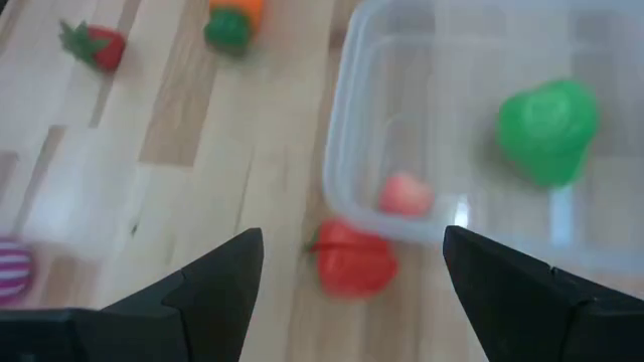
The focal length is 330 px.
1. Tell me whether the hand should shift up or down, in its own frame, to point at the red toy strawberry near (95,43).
up
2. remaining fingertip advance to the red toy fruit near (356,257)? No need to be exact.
5 centimetres
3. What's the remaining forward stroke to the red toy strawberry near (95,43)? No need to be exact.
18 centimetres
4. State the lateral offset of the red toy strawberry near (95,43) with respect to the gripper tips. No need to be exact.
left: 19 centimetres
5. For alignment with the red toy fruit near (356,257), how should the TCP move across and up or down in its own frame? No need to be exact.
right: 1 centimetre / down: 4 centimetres
